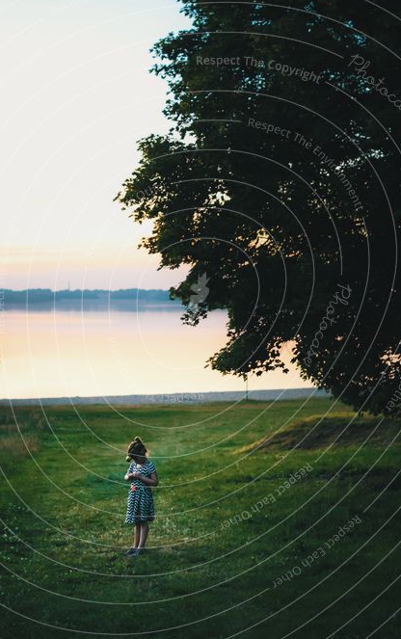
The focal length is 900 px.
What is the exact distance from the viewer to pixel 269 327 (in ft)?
79.0

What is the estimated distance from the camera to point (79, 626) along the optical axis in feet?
49.9

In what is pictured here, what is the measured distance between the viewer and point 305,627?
14.9 meters

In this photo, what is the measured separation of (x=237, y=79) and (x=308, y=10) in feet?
8.44

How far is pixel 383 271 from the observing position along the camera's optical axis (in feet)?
73.2

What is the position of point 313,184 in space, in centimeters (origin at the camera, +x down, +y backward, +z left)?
(-347, -2308, -291)

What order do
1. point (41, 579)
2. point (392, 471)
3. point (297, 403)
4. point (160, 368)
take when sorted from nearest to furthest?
point (41, 579), point (392, 471), point (297, 403), point (160, 368)

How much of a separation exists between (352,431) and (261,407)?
14.9 metres

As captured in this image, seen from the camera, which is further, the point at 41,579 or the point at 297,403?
the point at 297,403

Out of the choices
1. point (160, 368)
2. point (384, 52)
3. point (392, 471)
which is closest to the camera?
point (384, 52)

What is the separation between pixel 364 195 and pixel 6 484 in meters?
13.7

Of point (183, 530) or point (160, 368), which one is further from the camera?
point (160, 368)

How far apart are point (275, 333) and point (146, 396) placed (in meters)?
34.5

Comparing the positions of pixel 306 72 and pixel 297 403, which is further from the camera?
pixel 297 403

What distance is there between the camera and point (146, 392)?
59768mm

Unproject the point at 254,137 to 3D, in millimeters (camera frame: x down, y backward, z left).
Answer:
(-4653, -22946, -1391)

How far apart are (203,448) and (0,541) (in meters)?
15.1

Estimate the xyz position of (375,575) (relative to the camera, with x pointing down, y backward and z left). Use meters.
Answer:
(4.97, -17.36, -3.39)

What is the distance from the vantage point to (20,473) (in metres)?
29.4

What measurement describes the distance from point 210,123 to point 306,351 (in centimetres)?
642

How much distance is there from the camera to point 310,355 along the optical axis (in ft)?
75.0

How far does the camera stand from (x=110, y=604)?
16.3 metres

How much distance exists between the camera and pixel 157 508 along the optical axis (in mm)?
24630
